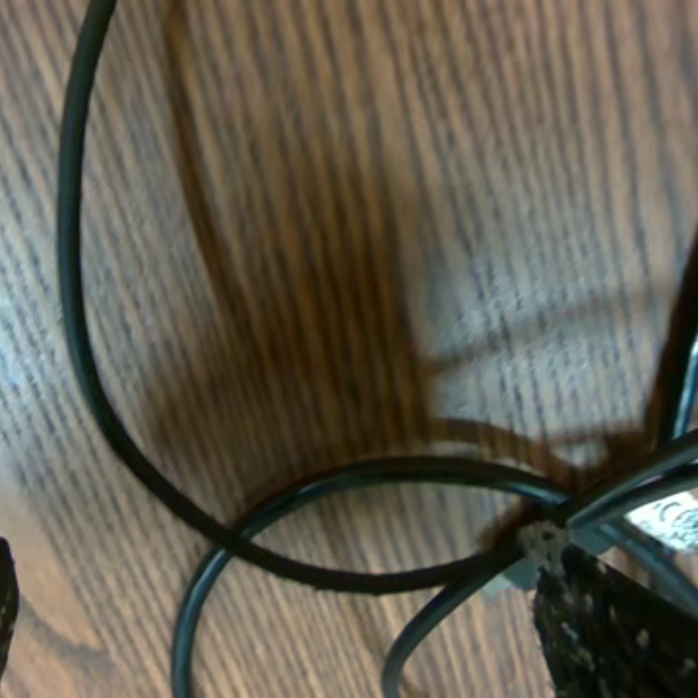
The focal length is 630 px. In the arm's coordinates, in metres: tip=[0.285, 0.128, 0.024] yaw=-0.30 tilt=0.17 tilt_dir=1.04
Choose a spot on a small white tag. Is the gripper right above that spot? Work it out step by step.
Small white tag: pixel (677, 520)
Going straight down, the gripper lands at: (270, 473)
Gap right in the image ≈ 0.083 m
Gap up in the image ≈ -0.010 m
Image right, in the arm's axes = (cos(yaw), sin(yaw)) = (cos(-0.30), sin(-0.30)) = (0.955, -0.296)
Image up, in the arm's axes = (-sin(yaw), cos(yaw)) = (0.296, 0.955)
Move = gap right × image right + gap up × image up = 0.083 × (0.955, -0.296) + (-0.010) × (0.296, 0.955) = (0.076, -0.034) m
Goal = tip + move = (0.285, 0.128) + (0.076, -0.034) = (0.361, 0.094) m
Length of the move = √(0.076² + (-0.034)²) = 0.083 m
Lined up (within 0.02 m)? 0.083 ≥ 0.02, so no
